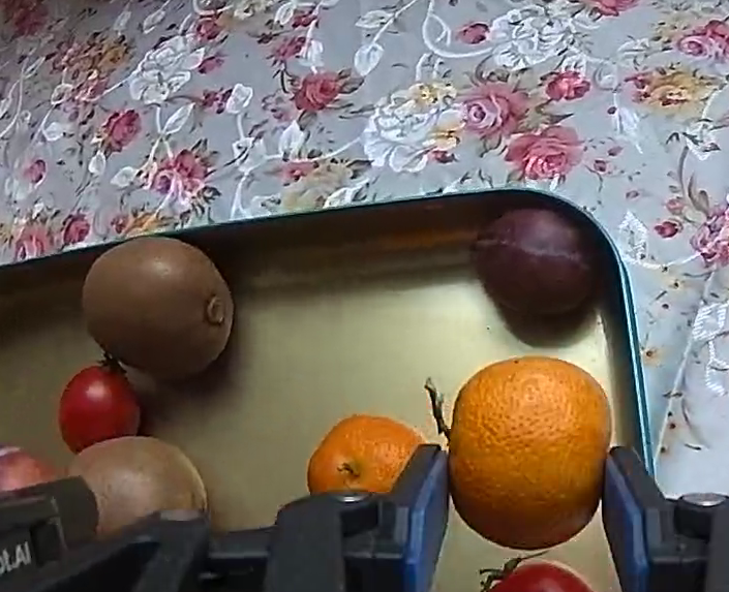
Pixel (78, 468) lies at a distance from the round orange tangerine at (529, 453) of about 18.0 cm.
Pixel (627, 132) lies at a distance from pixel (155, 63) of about 24.8 cm.
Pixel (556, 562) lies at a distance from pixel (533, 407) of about 11.8 cm.
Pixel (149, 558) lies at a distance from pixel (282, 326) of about 21.1 cm.
